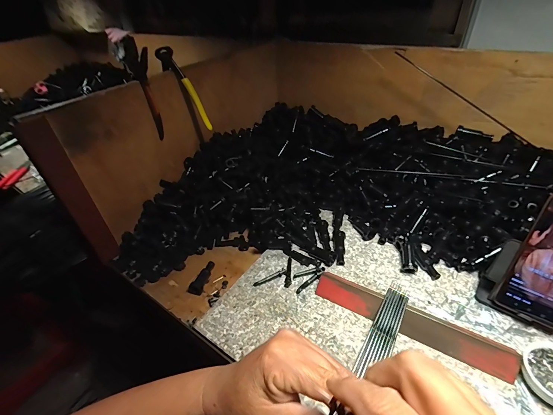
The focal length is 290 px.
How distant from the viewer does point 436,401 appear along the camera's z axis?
0.122 m

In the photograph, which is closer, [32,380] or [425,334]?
[425,334]

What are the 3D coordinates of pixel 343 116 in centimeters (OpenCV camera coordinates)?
(17.6, -23.9, 76.2)

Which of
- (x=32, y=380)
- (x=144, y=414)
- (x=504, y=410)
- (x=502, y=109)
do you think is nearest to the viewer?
(x=144, y=414)

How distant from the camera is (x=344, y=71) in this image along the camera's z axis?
0.708 meters

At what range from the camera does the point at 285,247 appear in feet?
1.749

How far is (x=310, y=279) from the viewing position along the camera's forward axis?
0.481 m

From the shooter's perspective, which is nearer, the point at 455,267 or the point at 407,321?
the point at 407,321

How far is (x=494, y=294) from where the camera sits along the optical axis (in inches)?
16.38

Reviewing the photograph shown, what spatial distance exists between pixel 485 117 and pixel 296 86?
45.7 centimetres

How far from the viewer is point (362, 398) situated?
133 mm

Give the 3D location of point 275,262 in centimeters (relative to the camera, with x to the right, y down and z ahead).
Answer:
(-0.2, 10.0, 52.0)

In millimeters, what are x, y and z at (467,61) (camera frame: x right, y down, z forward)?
(373, -285, 563)

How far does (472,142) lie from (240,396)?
63.8cm

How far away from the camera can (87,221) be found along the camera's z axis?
0.513m

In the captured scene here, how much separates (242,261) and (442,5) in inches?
27.88

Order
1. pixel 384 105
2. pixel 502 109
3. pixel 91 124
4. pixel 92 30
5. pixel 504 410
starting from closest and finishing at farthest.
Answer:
pixel 504 410 < pixel 91 124 < pixel 502 109 < pixel 384 105 < pixel 92 30

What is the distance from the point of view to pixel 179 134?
23.98 inches

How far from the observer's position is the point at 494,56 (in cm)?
53.4

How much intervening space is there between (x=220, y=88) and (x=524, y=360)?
689 mm

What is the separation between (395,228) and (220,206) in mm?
350

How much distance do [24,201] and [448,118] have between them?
0.990 m

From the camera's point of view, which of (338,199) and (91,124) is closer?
(91,124)
